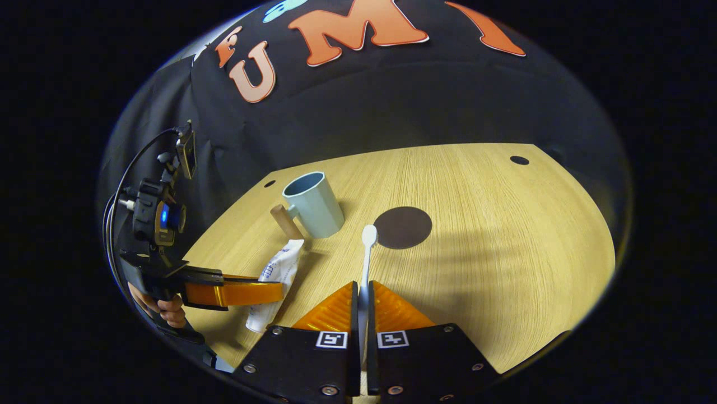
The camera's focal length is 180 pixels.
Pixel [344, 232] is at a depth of 306 millimeters.
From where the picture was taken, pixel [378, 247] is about 258 millimeters away.
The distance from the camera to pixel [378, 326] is 81 millimeters.
